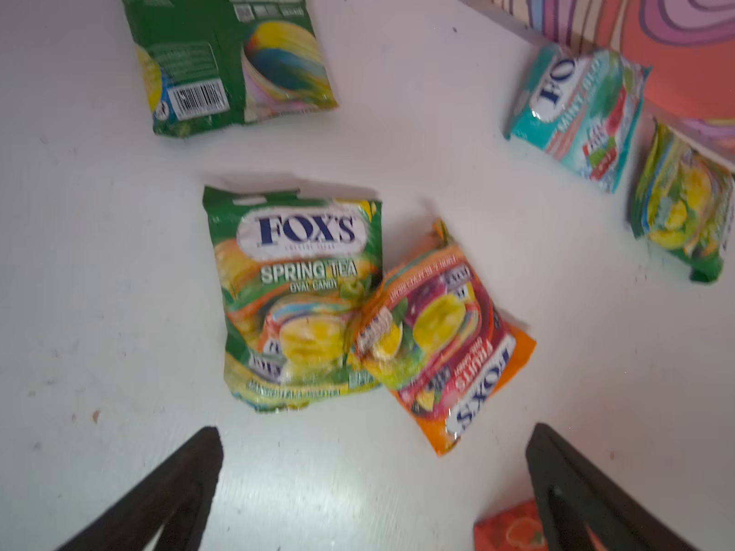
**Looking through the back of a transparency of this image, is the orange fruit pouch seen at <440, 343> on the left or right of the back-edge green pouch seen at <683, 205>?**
Right.

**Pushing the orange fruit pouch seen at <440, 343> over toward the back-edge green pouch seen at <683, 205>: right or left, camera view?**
Right.

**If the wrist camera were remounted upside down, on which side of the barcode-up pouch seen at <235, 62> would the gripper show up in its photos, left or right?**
Left.

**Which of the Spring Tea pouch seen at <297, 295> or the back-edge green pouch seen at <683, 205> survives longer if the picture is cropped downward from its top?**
The Spring Tea pouch.

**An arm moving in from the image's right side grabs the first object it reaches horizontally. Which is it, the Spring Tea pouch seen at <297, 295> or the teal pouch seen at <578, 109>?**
The teal pouch.

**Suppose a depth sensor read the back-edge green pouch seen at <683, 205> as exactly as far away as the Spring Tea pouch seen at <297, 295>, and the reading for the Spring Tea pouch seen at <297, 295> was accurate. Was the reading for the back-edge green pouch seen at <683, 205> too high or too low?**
Too low.

